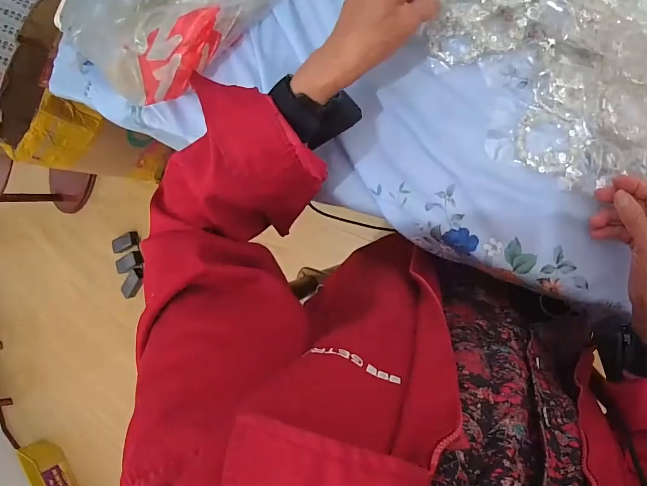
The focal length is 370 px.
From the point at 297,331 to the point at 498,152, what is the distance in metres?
0.250

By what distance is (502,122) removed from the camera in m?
0.319

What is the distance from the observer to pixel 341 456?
0.128 meters

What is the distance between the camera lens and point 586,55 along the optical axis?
0.873 feet

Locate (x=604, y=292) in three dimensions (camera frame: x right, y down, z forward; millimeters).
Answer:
(278, 52, 294)

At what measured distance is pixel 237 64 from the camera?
409 mm

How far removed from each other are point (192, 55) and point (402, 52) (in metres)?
0.233

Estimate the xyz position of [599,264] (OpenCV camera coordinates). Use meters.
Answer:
(0.269, 0.021, 0.294)

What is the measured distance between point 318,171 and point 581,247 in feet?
0.861

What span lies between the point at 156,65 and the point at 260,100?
7.48 inches

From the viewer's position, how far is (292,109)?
0.273 m

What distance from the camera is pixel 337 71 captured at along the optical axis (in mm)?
266

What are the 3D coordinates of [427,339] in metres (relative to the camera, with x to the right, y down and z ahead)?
(0.068, 0.066, 0.238)

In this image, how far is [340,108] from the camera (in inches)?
12.88

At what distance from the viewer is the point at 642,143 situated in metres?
0.246

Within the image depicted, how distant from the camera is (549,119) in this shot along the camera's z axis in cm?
29.7
